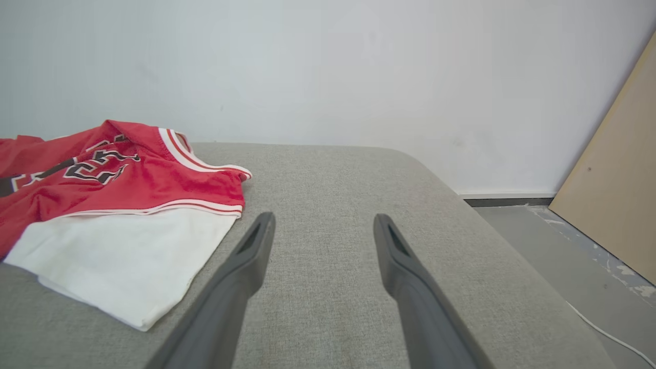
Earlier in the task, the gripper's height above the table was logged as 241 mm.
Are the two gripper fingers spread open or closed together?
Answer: The gripper fingers are spread open.
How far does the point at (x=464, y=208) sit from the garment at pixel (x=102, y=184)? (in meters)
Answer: about 0.440 metres
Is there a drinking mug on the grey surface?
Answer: No, there isn't.
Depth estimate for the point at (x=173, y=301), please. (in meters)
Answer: about 0.179 metres
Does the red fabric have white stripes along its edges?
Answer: Yes, it does.
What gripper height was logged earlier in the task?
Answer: The logged gripper height was 241 mm.
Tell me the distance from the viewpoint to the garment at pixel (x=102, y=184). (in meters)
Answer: about 0.259 metres
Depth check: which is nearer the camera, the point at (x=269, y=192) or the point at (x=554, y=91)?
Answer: the point at (x=269, y=192)
